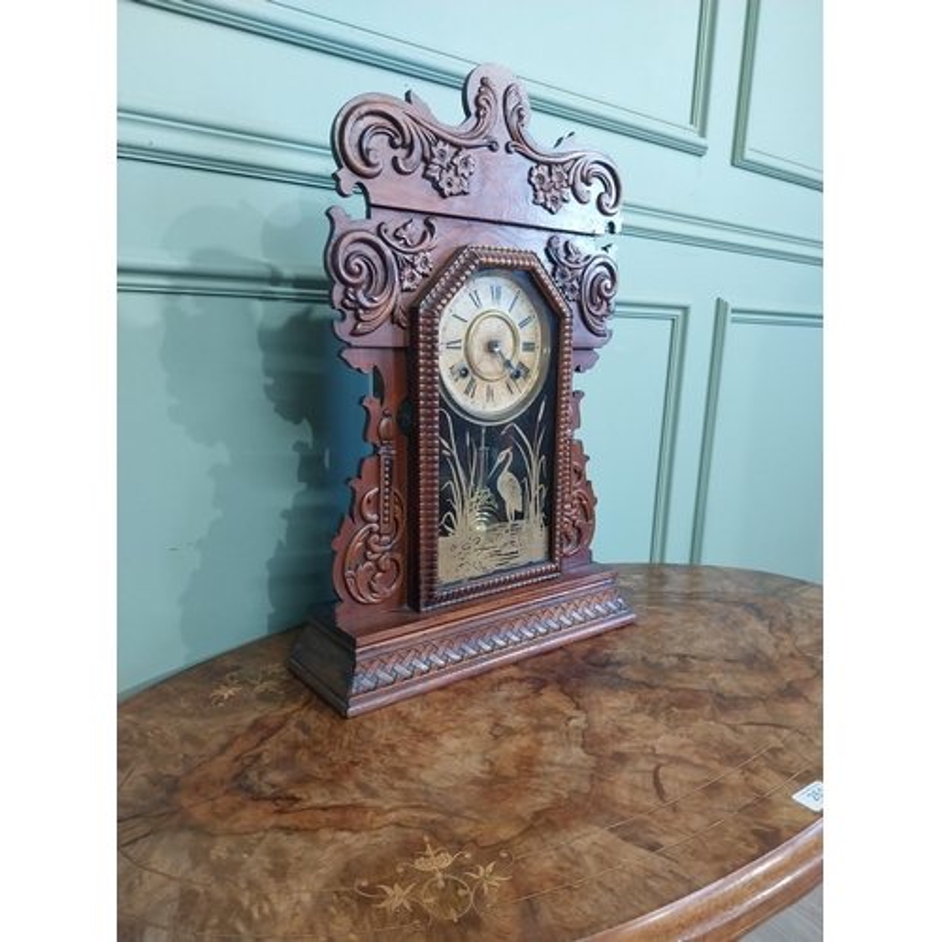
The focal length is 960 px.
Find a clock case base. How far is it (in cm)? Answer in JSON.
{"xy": [451, 639], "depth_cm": 85.1}
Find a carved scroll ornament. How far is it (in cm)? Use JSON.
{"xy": [413, 140], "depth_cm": 80.1}
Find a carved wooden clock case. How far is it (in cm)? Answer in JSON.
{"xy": [464, 398], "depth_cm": 85.5}
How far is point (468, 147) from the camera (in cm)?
83.7
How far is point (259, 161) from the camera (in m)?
0.896
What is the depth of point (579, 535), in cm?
97.9
